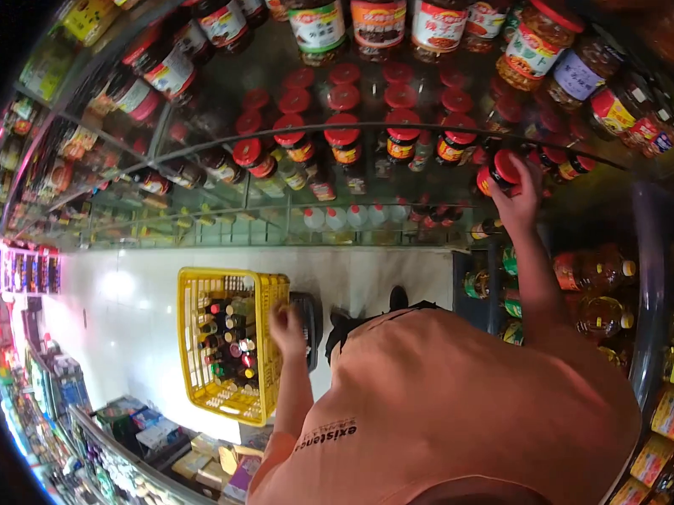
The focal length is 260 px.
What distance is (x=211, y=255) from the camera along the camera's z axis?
1.697m

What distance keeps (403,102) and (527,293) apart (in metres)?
0.421

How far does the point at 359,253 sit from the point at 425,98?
1.163 meters

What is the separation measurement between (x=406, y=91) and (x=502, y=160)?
226 millimetres

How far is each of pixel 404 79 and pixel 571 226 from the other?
0.547 m

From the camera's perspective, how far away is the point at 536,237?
0.356 m

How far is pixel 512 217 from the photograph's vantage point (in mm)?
363

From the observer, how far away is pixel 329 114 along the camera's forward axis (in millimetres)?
476

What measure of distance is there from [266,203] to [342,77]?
22.77 inches

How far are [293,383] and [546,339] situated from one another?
46.8cm

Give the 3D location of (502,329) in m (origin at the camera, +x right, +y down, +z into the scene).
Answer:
(0.642, 0.307, 0.840)

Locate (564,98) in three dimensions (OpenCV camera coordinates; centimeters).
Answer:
(28.1, -20.4, 18.8)

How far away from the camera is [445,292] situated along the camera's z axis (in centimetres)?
145.0

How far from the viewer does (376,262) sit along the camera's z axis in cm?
152.5

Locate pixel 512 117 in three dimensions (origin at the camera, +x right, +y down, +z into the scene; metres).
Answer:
(0.382, -0.312, 0.427)

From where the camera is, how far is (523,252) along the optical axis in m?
0.362

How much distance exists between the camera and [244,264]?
1666 millimetres

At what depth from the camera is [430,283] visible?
1.468 meters
